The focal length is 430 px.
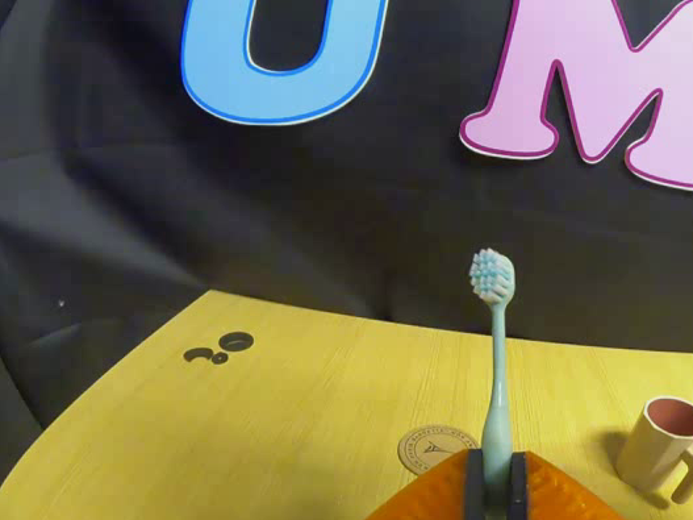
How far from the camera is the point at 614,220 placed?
473 millimetres

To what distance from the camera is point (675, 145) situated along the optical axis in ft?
1.30

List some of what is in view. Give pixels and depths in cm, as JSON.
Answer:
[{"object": "wooden bench", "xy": [253, 448], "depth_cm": 43.1}]

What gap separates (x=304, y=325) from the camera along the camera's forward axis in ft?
2.26

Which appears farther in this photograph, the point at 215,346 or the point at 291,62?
the point at 215,346

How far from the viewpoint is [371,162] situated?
1.738ft

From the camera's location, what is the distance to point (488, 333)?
0.67 m

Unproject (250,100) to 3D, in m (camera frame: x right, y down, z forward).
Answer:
(-0.140, -0.227, 0.509)

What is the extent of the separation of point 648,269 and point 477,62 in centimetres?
40.9

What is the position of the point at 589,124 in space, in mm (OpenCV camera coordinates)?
(278, -193, 421)

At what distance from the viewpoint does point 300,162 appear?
0.56 metres

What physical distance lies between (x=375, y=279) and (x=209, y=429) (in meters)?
0.35

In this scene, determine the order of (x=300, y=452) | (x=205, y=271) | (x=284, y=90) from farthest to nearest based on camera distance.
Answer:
(x=205, y=271)
(x=284, y=90)
(x=300, y=452)

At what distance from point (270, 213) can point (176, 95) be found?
0.25 m

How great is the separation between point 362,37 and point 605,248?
0.45 metres

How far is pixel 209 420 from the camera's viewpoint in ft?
1.54

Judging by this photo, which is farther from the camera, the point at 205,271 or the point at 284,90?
the point at 205,271

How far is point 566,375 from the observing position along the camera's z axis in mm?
519
